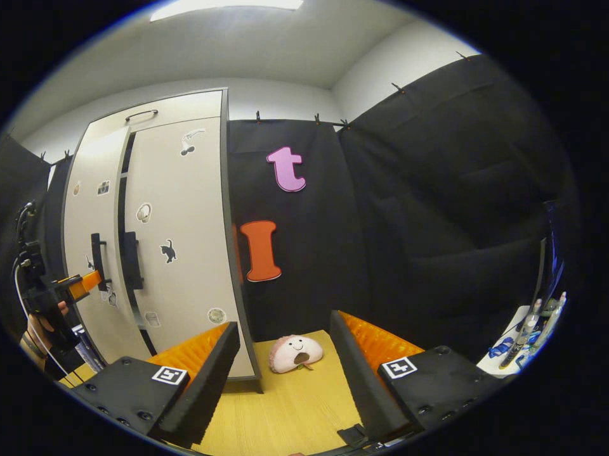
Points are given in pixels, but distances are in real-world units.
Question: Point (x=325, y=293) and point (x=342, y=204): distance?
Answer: 58.8 centimetres

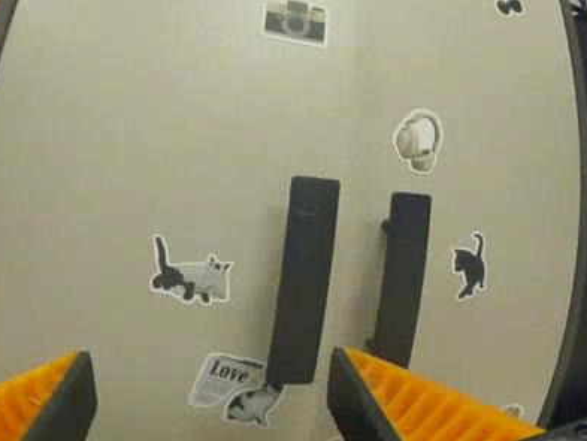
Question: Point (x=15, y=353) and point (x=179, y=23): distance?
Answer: 27.0 centimetres

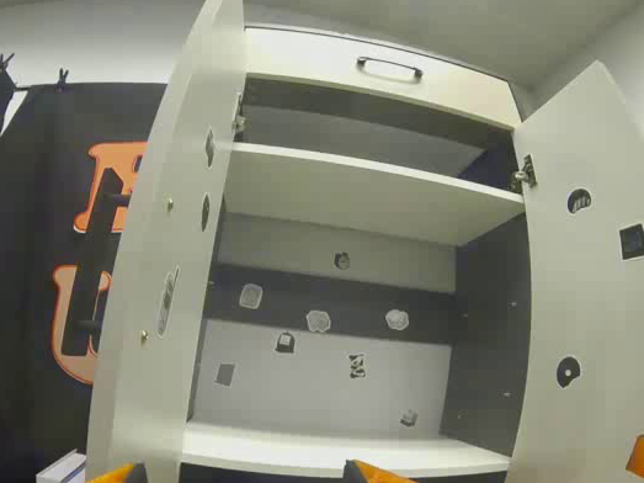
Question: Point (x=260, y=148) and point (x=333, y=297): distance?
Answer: 36.4 centimetres

